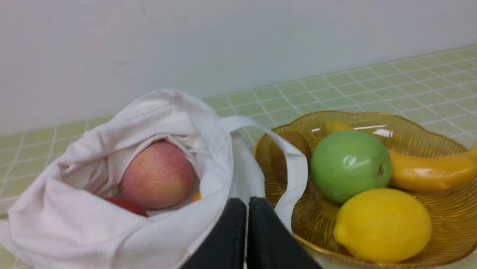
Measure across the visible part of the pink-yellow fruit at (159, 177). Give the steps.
Actual span ≈ 6.9 cm
Endpoints: (132, 161), (188, 194)
Span in pixels = sqrt((188 - 132)^2 + (194 - 161)^2) = 65 px
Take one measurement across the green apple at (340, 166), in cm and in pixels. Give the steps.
Actual span ≈ 8.0 cm
Endpoints: (312, 178), (387, 149)
Span in pixels = sqrt((387 - 312)^2 + (178 - 149)^2) = 80 px
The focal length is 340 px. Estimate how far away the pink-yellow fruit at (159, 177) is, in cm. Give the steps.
Depth = focal length * actual span / span in pixels = 340 * 6.9 / 65 = 36.1 cm
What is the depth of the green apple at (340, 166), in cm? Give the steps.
Depth = focal length * actual span / span in pixels = 340 * 8.0 / 80 = 34.0 cm
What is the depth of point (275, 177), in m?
0.404
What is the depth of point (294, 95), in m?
0.588
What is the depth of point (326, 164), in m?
0.341
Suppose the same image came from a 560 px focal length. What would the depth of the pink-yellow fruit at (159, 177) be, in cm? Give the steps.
Depth = focal length * actual span / span in pixels = 560 * 6.9 / 65 = 59.4 cm
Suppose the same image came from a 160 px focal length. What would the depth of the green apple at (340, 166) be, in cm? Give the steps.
Depth = focal length * actual span / span in pixels = 160 * 8.0 / 80 = 16.0 cm
